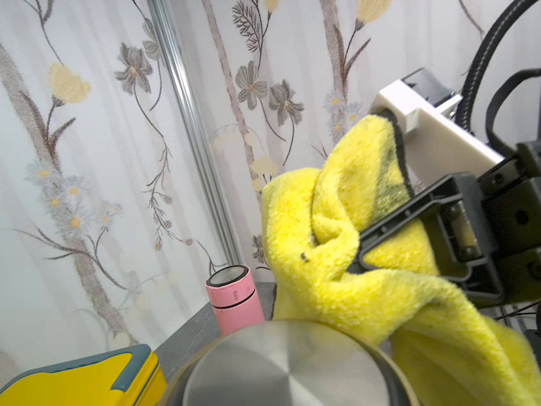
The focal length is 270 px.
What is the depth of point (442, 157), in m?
0.165
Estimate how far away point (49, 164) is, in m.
0.516
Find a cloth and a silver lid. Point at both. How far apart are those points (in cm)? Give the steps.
Cloth: at (466, 361), depth ~ 11.5 cm
Silver lid: at (286, 398), depth ~ 6.7 cm
Difference across the image ~ 7.7 cm
Depth difference = 11.5 - 6.7 = 4.8 cm
Straight-line distance = sqrt(difference across the image**2 + depth difference**2) = sqrt(7.7**2 + 4.8**2) = 9.1 cm
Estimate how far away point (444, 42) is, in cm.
53.0
